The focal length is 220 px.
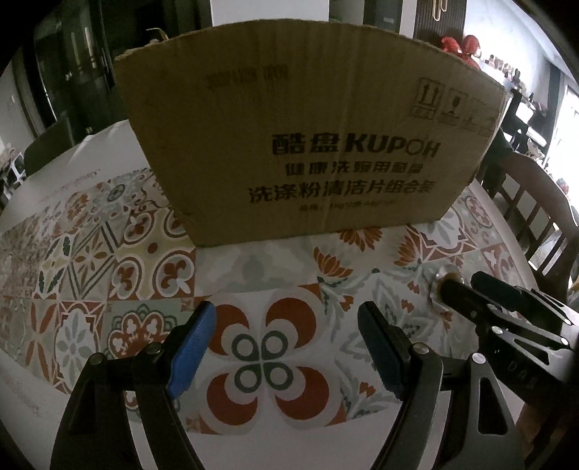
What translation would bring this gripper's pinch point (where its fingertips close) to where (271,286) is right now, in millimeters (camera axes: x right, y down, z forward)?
(-10, -6, 25)

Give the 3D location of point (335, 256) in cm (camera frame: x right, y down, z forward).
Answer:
(3.7, 0.8, 16.8)

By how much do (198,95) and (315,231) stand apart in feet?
0.417

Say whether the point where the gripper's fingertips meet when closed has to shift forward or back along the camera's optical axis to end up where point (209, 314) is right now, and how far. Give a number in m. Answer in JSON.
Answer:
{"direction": "back", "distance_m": 0.024}

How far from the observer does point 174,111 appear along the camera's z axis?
7.5 cm

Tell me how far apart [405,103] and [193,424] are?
0.221m

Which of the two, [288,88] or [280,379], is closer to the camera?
[288,88]

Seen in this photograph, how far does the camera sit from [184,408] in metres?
0.105

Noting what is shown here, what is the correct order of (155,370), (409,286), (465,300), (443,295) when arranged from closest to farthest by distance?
1. (155,370)
2. (465,300)
3. (443,295)
4. (409,286)

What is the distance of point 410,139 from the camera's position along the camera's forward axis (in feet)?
0.331

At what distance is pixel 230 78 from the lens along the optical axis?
0.067m

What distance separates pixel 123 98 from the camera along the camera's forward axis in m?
0.061

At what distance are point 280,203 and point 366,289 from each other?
8.6 centimetres

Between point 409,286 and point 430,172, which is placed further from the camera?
point 409,286

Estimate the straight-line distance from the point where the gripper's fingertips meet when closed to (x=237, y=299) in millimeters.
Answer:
39

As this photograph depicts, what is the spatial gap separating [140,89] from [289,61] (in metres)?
0.063

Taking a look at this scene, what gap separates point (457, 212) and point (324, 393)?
228 millimetres

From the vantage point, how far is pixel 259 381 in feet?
0.390

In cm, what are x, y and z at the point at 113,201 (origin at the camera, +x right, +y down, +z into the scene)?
(-21.7, -5.5, 21.4)

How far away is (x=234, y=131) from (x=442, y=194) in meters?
0.163

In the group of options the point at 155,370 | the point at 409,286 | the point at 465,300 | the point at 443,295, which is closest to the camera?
the point at 155,370

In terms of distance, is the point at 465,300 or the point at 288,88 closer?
the point at 288,88

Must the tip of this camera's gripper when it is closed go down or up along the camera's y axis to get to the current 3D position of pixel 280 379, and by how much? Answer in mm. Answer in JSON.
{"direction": "down", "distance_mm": 48}

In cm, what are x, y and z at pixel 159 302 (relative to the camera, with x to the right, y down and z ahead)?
(-9.8, 4.3, 14.7)

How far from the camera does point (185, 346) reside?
0.253ft

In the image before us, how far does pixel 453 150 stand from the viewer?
10.6 cm

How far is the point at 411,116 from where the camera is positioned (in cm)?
8.8
